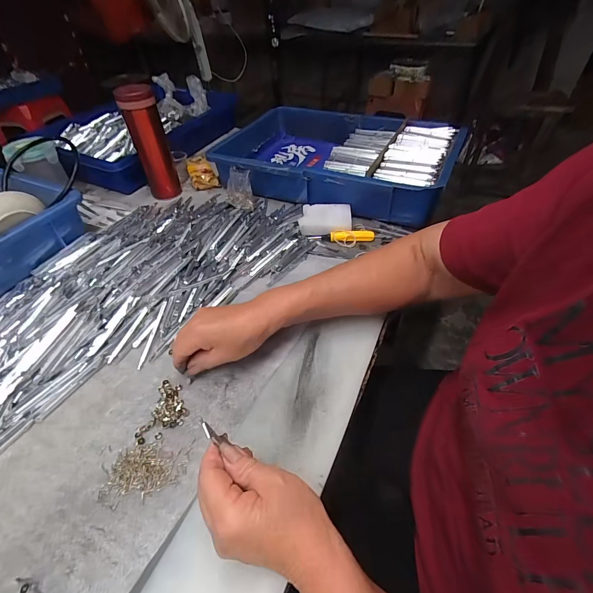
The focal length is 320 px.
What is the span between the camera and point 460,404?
0.276m

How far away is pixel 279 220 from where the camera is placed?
0.542 metres

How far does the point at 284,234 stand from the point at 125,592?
430 millimetres

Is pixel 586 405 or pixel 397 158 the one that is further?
pixel 397 158

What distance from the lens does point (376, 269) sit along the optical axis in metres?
0.343

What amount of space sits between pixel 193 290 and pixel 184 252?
0.227ft

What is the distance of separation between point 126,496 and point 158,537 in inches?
1.84

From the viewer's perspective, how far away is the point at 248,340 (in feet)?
1.067

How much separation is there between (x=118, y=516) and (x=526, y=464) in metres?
0.314

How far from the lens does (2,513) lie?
0.911 feet

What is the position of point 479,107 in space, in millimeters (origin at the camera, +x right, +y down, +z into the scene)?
(843, -872, 1493)

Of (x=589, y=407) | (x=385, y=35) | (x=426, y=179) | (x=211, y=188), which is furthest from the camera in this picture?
(x=385, y=35)

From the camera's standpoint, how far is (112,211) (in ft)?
1.992

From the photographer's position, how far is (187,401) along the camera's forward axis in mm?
343

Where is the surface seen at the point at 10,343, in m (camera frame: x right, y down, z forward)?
(-0.325, 0.053, 0.369)

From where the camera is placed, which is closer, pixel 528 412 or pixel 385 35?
pixel 528 412

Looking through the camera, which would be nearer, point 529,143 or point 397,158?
point 397,158

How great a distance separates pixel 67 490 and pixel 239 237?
35.2 centimetres

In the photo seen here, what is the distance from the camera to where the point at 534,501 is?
19.1 centimetres

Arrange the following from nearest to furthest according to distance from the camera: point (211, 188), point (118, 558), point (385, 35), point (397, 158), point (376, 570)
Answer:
point (118, 558)
point (376, 570)
point (397, 158)
point (211, 188)
point (385, 35)

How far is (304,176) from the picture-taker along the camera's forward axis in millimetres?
530

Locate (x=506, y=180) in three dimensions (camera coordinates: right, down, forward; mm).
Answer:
(1083, -598, 1671)

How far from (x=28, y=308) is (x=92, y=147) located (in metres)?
0.414
